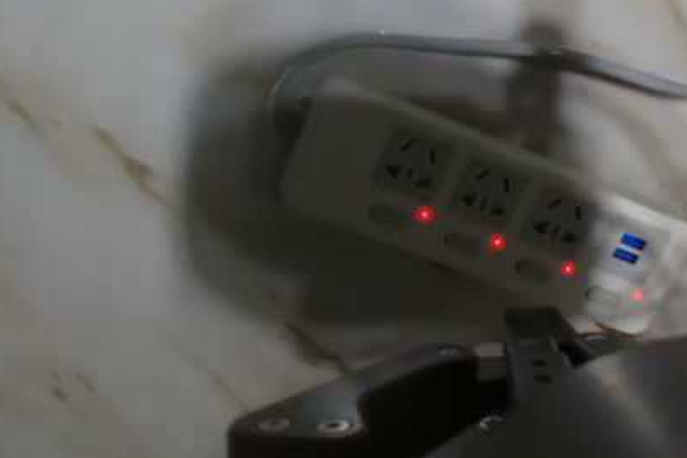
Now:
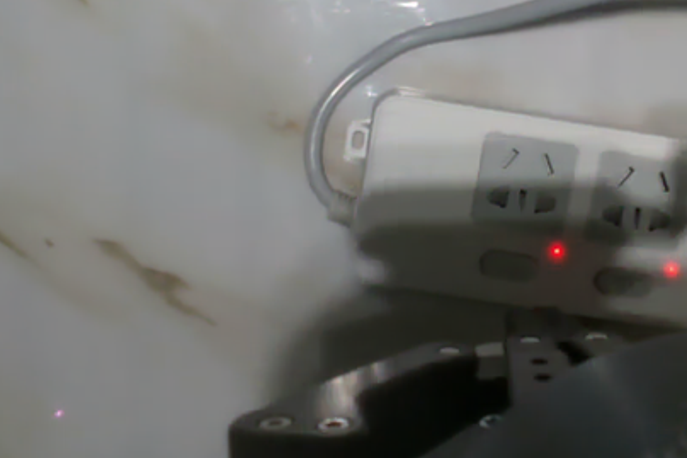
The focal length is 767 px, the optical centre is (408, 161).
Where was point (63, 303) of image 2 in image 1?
[58, 169]
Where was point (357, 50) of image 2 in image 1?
[318, 37]
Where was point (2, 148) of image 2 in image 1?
[34, 46]
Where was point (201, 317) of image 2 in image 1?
[160, 201]
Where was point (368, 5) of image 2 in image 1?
[333, 7]
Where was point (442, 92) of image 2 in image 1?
[373, 82]
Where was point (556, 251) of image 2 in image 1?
[424, 214]
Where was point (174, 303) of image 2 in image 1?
[142, 187]
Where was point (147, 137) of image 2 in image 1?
[147, 63]
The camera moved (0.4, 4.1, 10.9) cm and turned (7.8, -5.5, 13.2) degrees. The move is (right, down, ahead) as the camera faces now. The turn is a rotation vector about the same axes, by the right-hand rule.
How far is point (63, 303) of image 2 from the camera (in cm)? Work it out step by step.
Same point in image 1: (58, 169)
Lens distortion: small
With the camera's turn undone = (58, 169) rotated by (-7.8, 5.5, -13.2) degrees = (160, 341)
Disparity in x = 160 - 63 = 97 px
Pixels from centre = 160 - 408 = -248 px
Depth = (focal length × move right - pixels from centre × move ahead) / disparity = (767 × 0.4 - (-248) × 10.9) / 97 = (306.8 - (-2703.2)) / 97 = 3010 / 97 = 31.0 cm
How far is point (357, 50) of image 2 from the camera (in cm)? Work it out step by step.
Same point in image 1: (318, 37)
Lens distortion: small
With the camera's turn undone = (318, 37) rotated by (-7.8, 5.5, -13.2) degrees = (379, 157)
Disparity in y = 157 - 50 = 107 px
Pixels from centre = 157 - 161 = -4 px
Depth = (focal length × move down - pixels from centre × move ahead) / disparity = (767 × 4.1 - (-4) × 10.9) / 107 = (3144.7 - (-43.6)) / 107 = 3188.3 / 107 = 29.8 cm
